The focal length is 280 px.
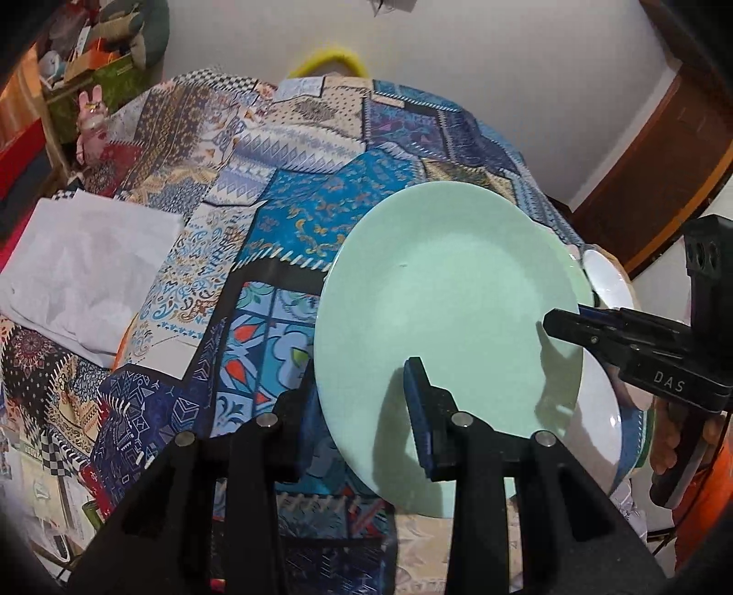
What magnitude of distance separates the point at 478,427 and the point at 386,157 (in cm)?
42.2

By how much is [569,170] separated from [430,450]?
8.078ft

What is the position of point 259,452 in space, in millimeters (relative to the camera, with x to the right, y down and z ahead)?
(-28, 41, 61)

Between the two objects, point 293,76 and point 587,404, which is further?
point 293,76

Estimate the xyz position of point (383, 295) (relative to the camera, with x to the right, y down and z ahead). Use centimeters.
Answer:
(0.7, 0.0, 12.7)

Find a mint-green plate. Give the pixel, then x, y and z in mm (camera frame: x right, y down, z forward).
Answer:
(449, 330), at (42, 18, 139)

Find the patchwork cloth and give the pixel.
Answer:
(293, 192)

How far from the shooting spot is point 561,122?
127.7 cm

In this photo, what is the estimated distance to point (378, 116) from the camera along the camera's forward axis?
56.3cm

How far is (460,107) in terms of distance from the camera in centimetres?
64.8

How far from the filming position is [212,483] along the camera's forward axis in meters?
0.06

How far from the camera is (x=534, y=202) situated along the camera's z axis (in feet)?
1.73

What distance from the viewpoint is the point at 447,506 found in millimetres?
99

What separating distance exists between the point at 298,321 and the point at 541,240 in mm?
193

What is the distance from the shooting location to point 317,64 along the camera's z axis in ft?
3.24

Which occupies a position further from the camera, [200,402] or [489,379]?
[200,402]

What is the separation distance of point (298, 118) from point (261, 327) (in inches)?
19.71

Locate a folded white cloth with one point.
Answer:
[87,270]

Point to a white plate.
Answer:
(600, 412)

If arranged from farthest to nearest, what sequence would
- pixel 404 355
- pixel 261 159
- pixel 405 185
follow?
1. pixel 261 159
2. pixel 405 185
3. pixel 404 355

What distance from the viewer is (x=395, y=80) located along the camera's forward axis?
112.8cm
